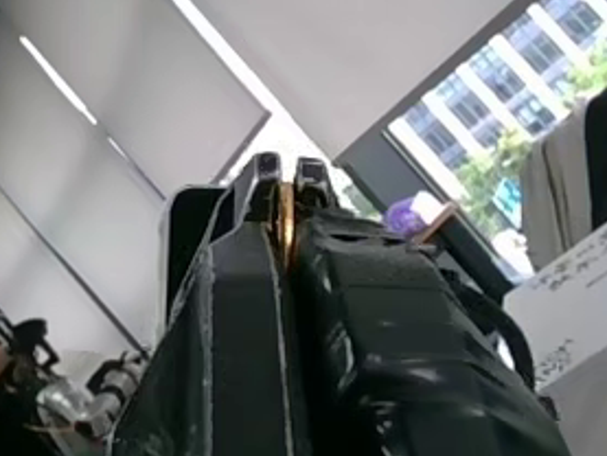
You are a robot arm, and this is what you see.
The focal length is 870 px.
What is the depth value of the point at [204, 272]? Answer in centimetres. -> 7.8 cm, roughly.
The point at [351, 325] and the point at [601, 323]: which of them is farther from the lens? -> The point at [601, 323], by depth.
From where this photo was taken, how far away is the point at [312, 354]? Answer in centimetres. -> Approximately 7.3 cm.
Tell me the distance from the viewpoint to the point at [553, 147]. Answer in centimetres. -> Somewhere near 115.9 cm.
